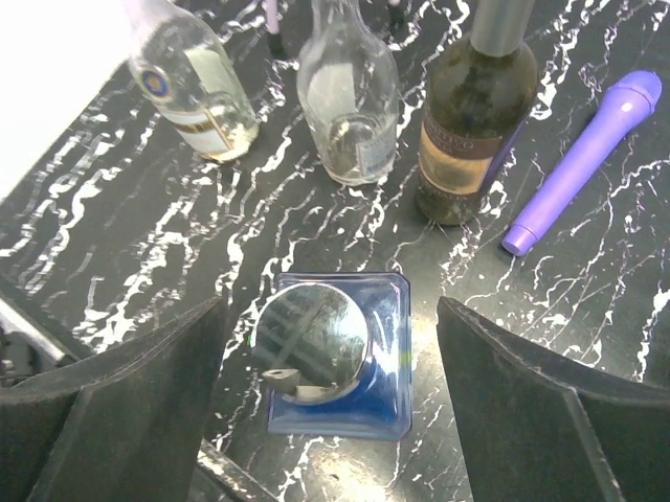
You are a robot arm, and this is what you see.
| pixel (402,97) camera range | 0.496 m |
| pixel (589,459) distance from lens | 0.061 m |
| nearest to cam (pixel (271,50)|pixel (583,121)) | Pixel (583,121) |
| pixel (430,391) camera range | 0.394 m |
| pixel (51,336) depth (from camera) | 0.465 m |
